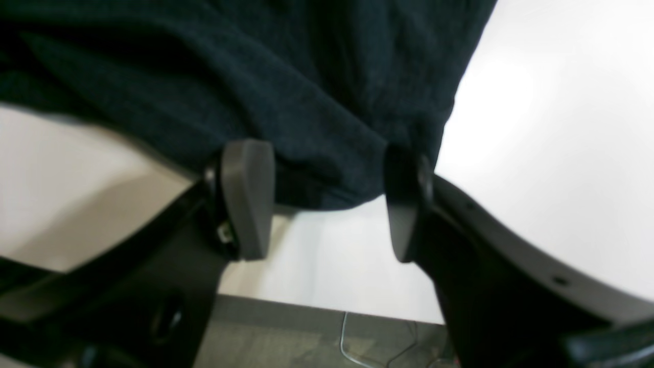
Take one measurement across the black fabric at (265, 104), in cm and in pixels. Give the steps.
Physical size: about 20.2 cm
Edge pixels: (20, 104), (452, 104)
Size in pixels = 452 - 20 = 432 px
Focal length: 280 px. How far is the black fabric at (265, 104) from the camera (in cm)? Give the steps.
Depth = focal length * physical size / size in pixels = 280 * 20.2 / 432 = 13.1 cm
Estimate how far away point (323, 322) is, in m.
1.00
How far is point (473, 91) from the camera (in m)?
0.17
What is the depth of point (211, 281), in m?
0.08
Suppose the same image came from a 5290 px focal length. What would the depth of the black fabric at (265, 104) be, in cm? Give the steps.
Depth = focal length * physical size / size in pixels = 5290 * 20.2 / 432 = 247.4 cm
